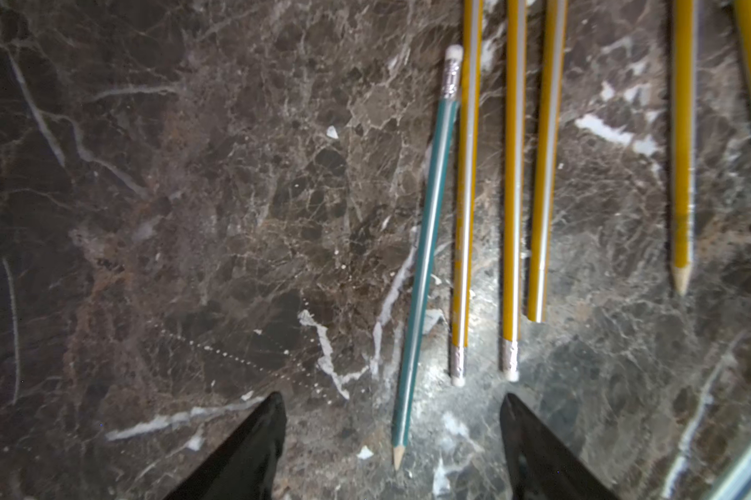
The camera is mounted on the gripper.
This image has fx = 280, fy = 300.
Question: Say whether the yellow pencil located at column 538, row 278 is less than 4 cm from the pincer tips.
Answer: no

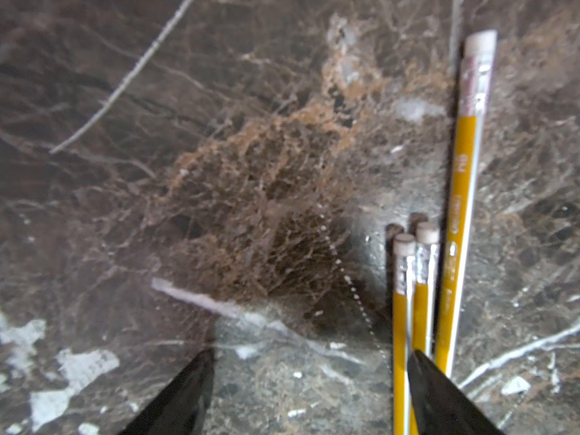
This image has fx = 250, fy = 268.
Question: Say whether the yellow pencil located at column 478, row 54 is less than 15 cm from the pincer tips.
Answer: yes

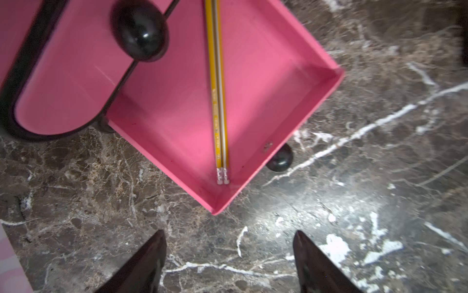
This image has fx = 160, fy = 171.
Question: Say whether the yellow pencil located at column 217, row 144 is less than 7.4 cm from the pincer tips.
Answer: no

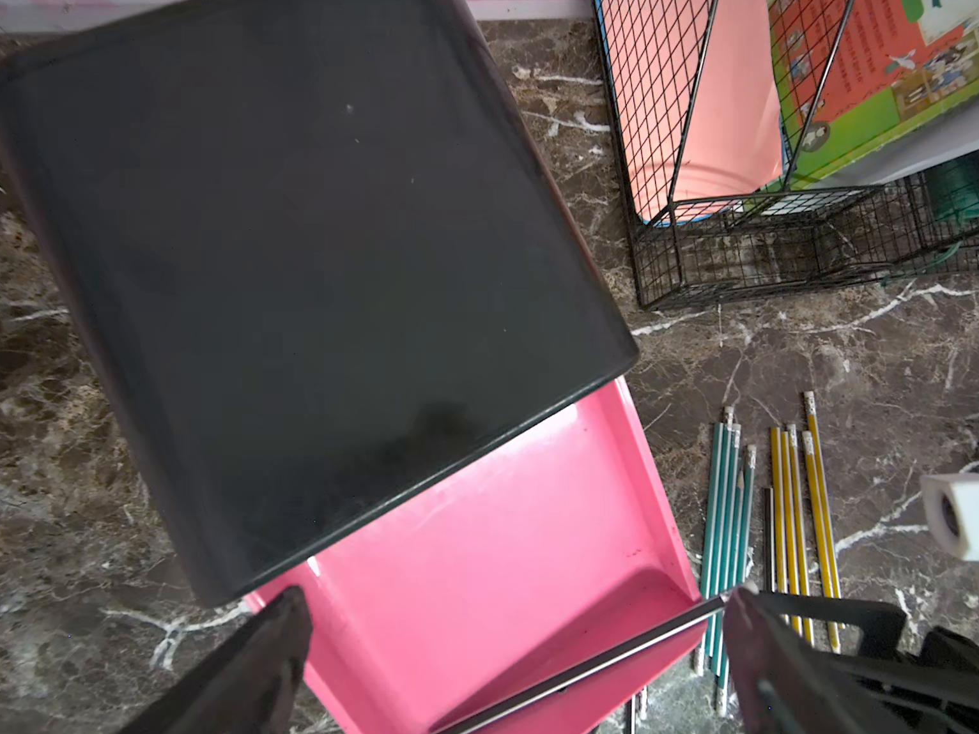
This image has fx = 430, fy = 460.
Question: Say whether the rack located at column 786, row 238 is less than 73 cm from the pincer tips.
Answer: yes

